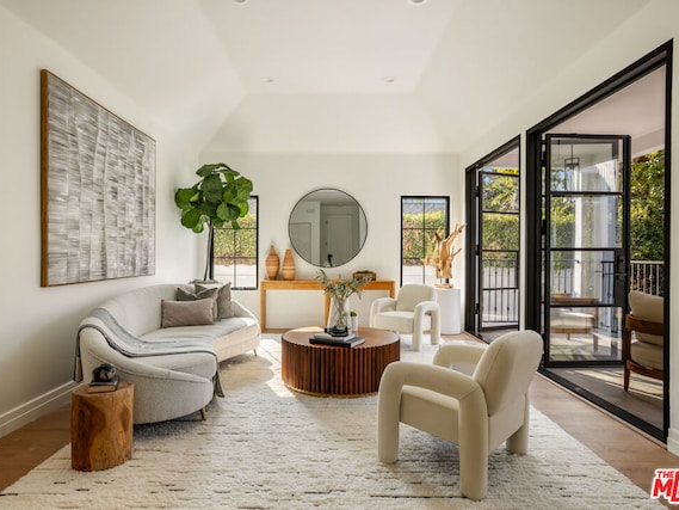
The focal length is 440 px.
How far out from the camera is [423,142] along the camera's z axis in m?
6.65

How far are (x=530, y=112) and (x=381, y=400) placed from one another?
11.2 feet

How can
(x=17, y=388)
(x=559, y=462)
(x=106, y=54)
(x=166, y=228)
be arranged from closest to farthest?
(x=559, y=462) → (x=17, y=388) → (x=106, y=54) → (x=166, y=228)

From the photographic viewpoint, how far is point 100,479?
7.31 feet

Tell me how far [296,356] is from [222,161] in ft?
13.2

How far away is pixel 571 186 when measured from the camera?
14.4ft

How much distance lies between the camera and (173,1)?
140 inches

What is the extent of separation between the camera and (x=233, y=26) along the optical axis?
419 cm

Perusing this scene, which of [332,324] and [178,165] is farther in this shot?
[178,165]

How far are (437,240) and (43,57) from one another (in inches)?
206

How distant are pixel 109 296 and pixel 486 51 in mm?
4229

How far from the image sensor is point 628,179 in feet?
14.6

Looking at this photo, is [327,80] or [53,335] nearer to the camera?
[53,335]

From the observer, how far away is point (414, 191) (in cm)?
684

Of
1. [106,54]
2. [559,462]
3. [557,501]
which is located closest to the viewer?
[557,501]

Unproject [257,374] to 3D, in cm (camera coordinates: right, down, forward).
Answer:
(-78, 113, 416)

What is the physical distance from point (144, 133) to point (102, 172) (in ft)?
3.66

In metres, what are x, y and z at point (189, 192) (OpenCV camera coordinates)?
(-1.91, -0.79, 5.54)

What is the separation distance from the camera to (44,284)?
10.2 feet

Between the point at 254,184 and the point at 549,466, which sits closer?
the point at 549,466

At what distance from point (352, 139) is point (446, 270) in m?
2.37

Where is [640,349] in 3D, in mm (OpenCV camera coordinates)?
(2385, 749, 3573)

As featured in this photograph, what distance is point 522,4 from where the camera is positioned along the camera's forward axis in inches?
134
